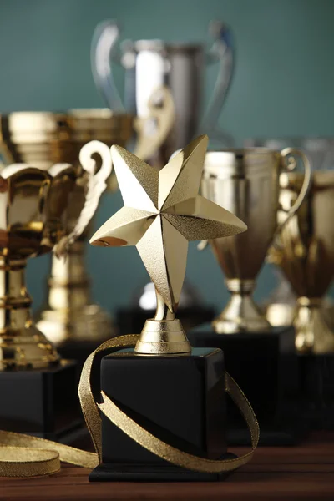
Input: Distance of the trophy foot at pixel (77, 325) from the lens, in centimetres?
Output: 101.2 cm or so.
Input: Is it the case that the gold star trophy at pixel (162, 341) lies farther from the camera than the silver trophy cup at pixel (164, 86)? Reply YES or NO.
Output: NO
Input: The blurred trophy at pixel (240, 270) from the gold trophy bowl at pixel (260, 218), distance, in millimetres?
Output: The distance is about 35 mm.
